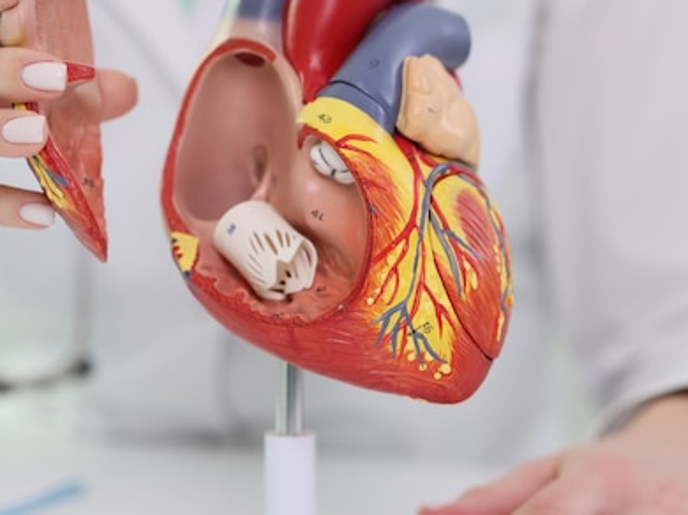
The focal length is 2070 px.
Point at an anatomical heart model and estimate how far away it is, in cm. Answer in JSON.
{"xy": [337, 156], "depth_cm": 60.7}
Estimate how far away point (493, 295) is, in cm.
61.0
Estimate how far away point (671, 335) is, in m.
0.84
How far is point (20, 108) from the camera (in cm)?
61.2
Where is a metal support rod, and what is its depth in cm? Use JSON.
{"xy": [290, 403], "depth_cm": 65.1}
